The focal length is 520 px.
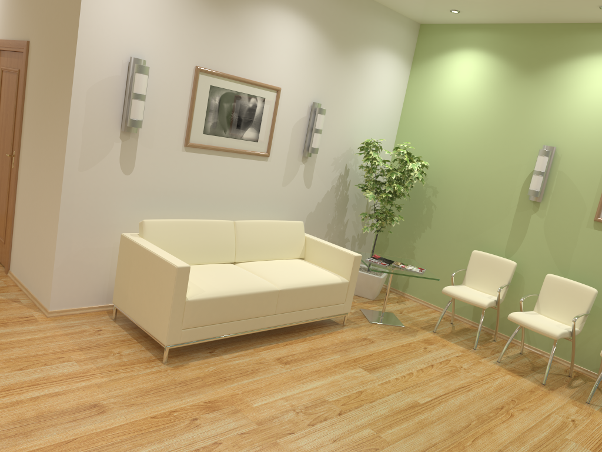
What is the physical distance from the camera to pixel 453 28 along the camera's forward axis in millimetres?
6160

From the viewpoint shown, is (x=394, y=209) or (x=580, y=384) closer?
(x=580, y=384)

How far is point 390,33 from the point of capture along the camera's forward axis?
6138 millimetres

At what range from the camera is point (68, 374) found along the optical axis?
3392 mm

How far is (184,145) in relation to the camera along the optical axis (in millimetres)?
4618

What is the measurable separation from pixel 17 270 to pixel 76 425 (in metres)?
2.34

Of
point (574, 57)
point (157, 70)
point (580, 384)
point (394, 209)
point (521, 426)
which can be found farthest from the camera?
point (394, 209)

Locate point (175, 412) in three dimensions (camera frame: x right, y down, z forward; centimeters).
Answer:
(-77, 114, 320)

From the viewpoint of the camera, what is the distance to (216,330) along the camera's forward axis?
402 cm

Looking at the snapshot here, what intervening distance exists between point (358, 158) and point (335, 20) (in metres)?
1.62

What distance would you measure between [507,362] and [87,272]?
3.95 metres

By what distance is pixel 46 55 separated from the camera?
166 inches

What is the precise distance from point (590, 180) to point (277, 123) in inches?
124

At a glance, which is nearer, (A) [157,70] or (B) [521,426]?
(B) [521,426]

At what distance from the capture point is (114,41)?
3.97 meters

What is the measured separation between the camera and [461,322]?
19.8ft

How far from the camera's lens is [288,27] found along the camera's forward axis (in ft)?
16.7

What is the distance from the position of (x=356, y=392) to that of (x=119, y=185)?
8.23 ft

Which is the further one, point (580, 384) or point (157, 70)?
point (580, 384)

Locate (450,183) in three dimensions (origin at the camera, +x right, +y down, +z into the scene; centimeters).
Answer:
(177, -50, 619)

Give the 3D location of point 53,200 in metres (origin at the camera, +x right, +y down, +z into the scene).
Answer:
(-1.95, -0.20, 4.11)

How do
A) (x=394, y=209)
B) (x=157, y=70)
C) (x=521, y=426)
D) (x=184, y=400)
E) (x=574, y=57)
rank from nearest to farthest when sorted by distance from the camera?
(x=184, y=400) → (x=521, y=426) → (x=157, y=70) → (x=574, y=57) → (x=394, y=209)

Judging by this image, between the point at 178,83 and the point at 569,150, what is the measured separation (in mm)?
3869
